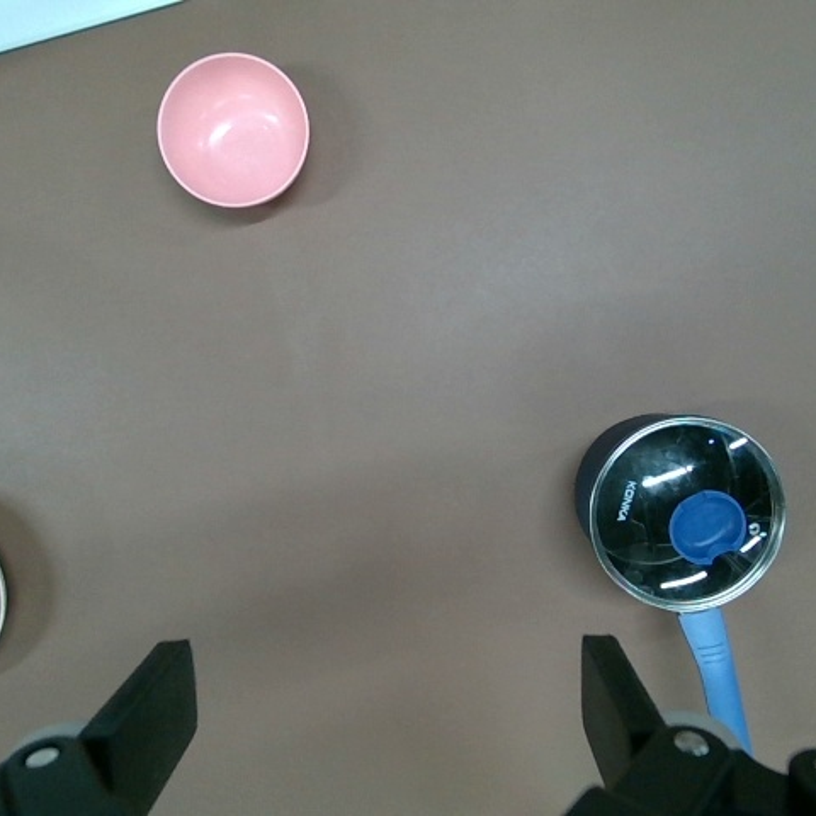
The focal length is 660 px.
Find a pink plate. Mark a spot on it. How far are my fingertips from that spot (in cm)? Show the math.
Where the fingertips would meet: at (389, 650), depth ≈ 16.4 cm
Pink plate: at (233, 128), depth ≈ 62.1 cm
Ahead = object depth − fingertip depth = 62.1 − 16.4 = 45.7 cm
Right of the fingertips ≈ -17.8 cm
Down from the fingertips ≈ -32.8 cm
Total distance = √(ahead² + right² + down²) = √(45.7² + (-17.8)² + (-32.8)²) = 59.0 cm
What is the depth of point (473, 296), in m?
0.638
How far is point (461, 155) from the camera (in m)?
0.628
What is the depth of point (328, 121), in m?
0.627
